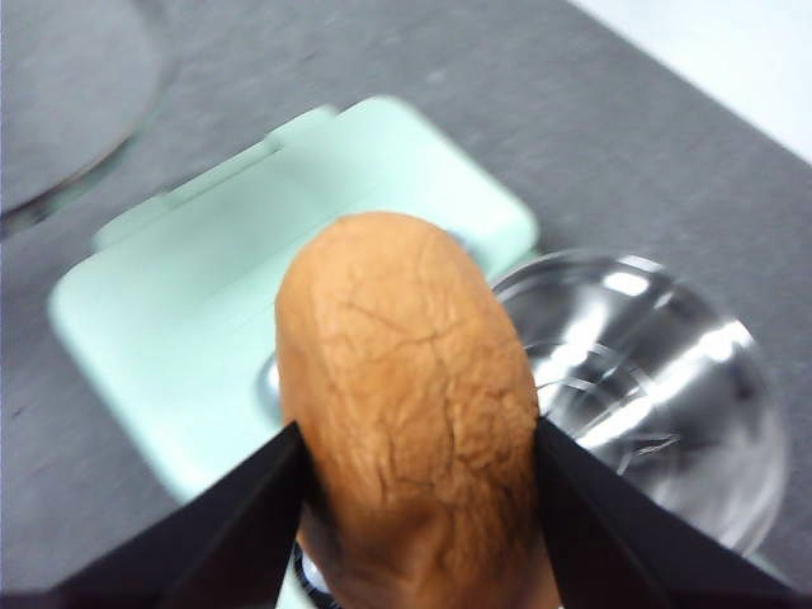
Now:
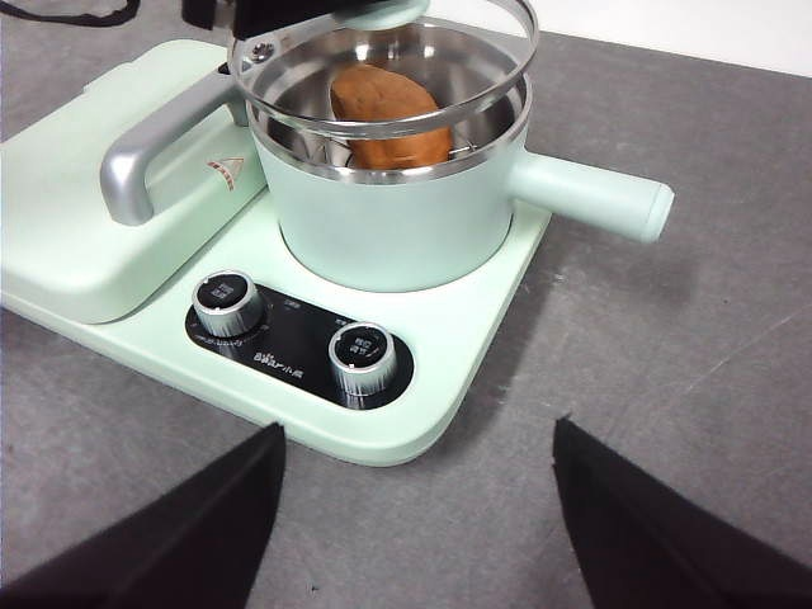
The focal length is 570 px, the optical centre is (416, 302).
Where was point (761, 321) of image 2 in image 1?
out of view
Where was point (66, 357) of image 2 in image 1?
hidden
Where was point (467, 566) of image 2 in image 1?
out of view
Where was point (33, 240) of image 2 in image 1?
[171, 400]
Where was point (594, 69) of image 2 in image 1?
out of view
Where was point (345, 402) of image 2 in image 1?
out of view
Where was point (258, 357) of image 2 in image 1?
out of view
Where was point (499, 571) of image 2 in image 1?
out of view
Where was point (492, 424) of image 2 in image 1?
out of view
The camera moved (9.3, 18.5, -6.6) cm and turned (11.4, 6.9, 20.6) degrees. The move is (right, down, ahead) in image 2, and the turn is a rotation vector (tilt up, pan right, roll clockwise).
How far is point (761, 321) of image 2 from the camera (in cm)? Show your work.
Same point in image 1: out of view, so can't triangulate
Depth ≈ 38.7 cm
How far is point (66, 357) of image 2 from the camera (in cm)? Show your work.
Same point in image 1: hidden, so can't triangulate
Depth ≈ 37.9 cm
